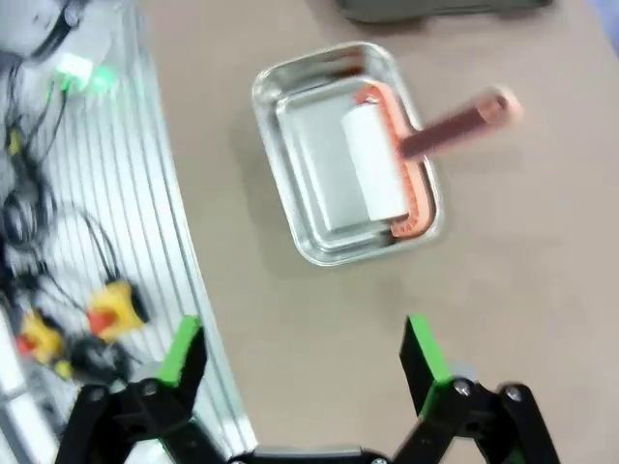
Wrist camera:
- What's the depth of the tin @ x=319, y=174 in this frame in inches?
- 13.4 in
- What's the depth of the red-and-yellow button @ x=106, y=309 in this frame in inches?
- 18.5 in
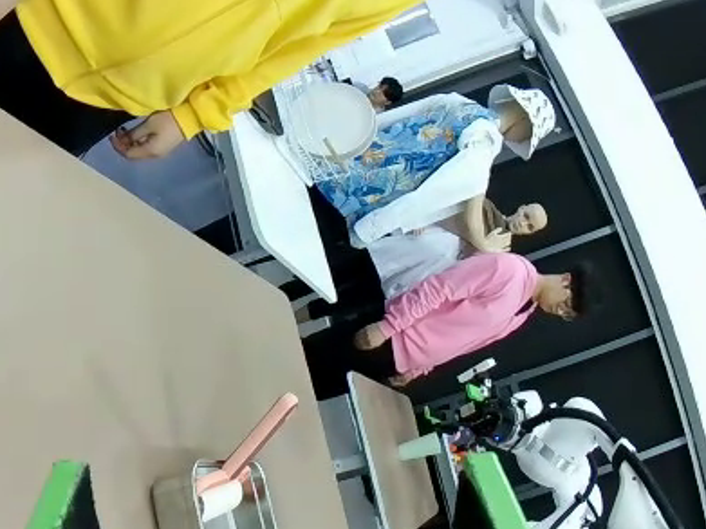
- What's the depth of pixel x=549, y=67 in this frame in inches?
- 168.4 in
- What's the depth of pixel x=399, y=506 in this frame in inches?
- 86.5 in
